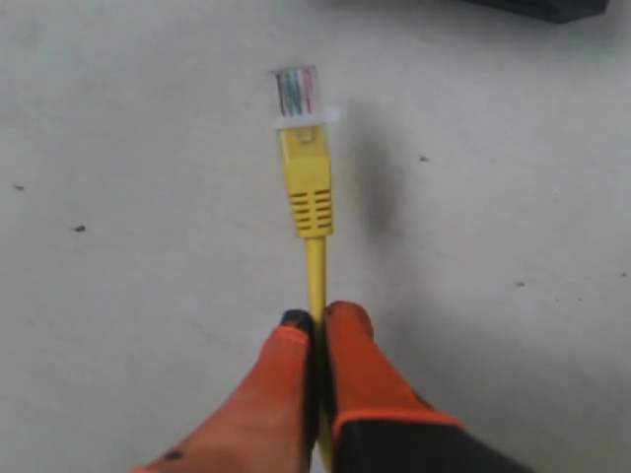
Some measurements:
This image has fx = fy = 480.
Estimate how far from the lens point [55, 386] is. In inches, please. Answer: About 6.8 inches
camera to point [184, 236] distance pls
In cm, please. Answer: About 15.5 centimetres
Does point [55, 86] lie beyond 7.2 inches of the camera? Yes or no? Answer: No
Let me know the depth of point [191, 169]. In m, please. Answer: About 0.149 metres
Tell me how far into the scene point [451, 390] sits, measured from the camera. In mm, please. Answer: About 163 millimetres
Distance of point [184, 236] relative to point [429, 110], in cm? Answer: About 8.4 centimetres
